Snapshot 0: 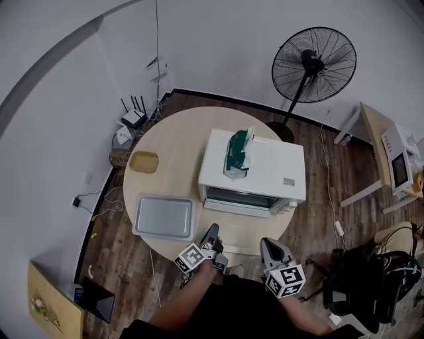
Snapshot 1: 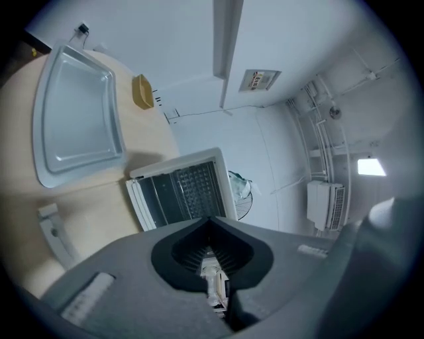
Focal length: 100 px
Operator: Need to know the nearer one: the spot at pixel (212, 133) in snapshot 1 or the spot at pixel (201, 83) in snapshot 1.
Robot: Should be the spot at pixel (201, 83) in snapshot 1.
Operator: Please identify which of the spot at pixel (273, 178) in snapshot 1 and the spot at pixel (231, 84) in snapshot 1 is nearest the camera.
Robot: The nearer one is the spot at pixel (231, 84) in snapshot 1.
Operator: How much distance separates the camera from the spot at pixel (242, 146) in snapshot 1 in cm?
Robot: Around 177 cm.
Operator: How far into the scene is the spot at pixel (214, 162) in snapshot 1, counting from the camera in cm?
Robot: About 23 cm from the camera.
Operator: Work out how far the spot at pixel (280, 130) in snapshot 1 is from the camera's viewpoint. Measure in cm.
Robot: 175 cm from the camera.
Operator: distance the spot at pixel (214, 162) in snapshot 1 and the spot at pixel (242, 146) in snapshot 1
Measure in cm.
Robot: About 169 cm, straight-line.
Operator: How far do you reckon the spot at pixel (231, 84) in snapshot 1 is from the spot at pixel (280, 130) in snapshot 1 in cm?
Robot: Estimated: 139 cm.
